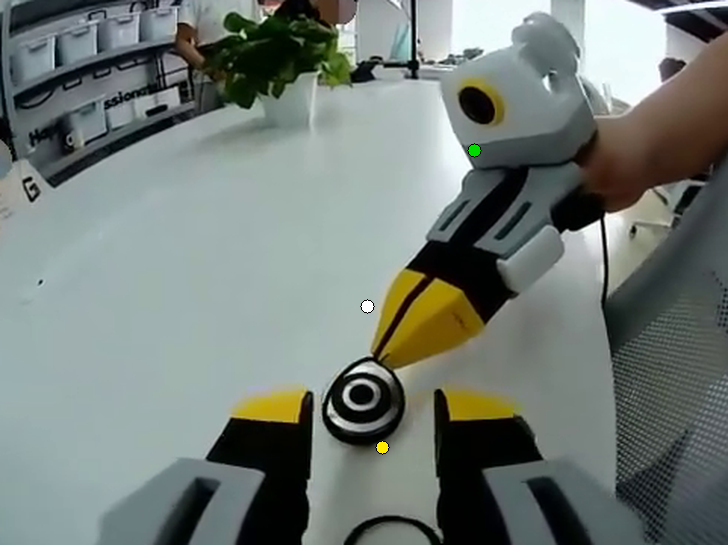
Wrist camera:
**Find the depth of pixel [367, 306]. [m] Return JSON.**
{"result_m": 0.240}

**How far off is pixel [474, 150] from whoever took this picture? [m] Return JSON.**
{"result_m": 0.176}

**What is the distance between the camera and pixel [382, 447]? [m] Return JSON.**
{"result_m": 0.156}

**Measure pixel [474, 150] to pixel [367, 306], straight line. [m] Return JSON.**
{"result_m": 0.134}

